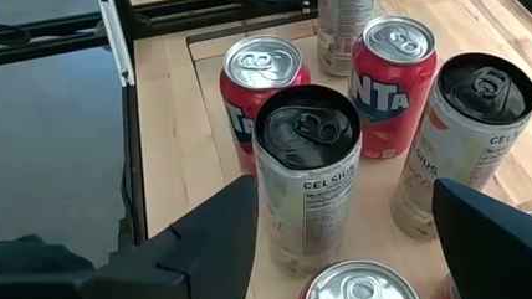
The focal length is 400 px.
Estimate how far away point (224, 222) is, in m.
0.076
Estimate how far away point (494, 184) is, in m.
0.536
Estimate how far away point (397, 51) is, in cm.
29.3
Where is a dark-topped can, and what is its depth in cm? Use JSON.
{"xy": [306, 140], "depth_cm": 19.8}
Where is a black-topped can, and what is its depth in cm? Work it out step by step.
Position in the image: (482, 96)
Edges: (417, 129), (498, 166)
Span in pixels = √((498 - 417)² + (166 - 129)²) = 89 px
Actual span ≈ 5.2 cm
Depth = focal length × actual span / span in pixels = 400 × 5.2 / 89 = 23.4 cm
